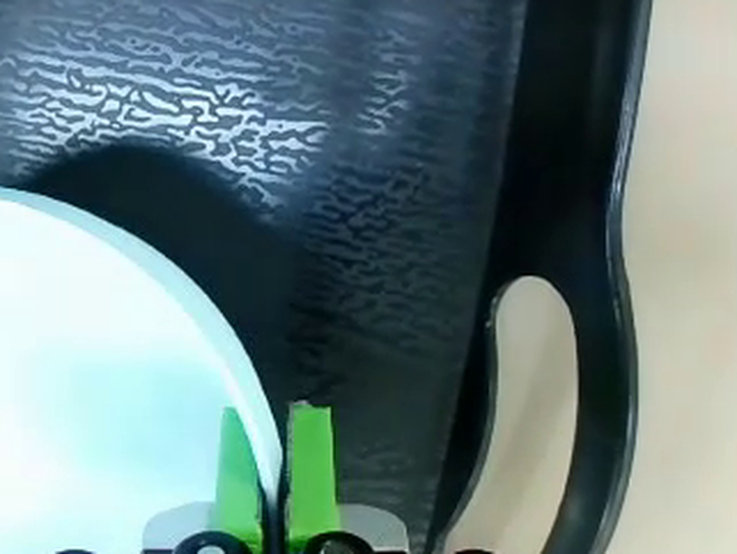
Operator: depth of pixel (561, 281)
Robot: Pixel (561, 281) appears at a camera distance of 166 mm.
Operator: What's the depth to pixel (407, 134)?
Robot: Seen from the camera, pixel (407, 134) lies at a depth of 178 mm.
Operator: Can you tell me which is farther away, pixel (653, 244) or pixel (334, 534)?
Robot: Comparing pixel (334, 534) and pixel (653, 244), the more distant object is pixel (653, 244).
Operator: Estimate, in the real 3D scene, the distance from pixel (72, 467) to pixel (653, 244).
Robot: Measured point to point, pixel (72, 467) and pixel (653, 244) are 138 mm apart.
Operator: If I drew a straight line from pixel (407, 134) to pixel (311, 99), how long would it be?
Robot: The distance of pixel (407, 134) from pixel (311, 99) is about 22 mm.
